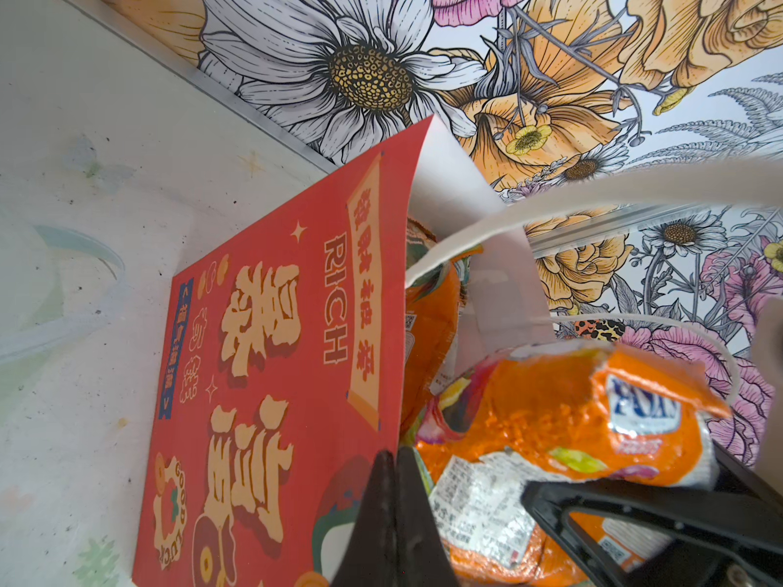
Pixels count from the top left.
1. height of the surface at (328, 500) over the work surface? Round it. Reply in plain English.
It's 22 cm up.
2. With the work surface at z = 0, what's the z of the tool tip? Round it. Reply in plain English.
The drop is 25 cm.
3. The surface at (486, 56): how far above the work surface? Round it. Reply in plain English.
Its height is 25 cm.
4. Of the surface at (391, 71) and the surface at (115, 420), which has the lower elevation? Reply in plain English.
It's the surface at (115, 420).
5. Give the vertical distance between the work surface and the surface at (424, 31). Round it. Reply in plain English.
Its height is 20 cm.
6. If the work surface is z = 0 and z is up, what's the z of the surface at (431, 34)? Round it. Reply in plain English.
Its height is 21 cm.
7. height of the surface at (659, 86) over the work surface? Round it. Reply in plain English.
Its height is 40 cm.
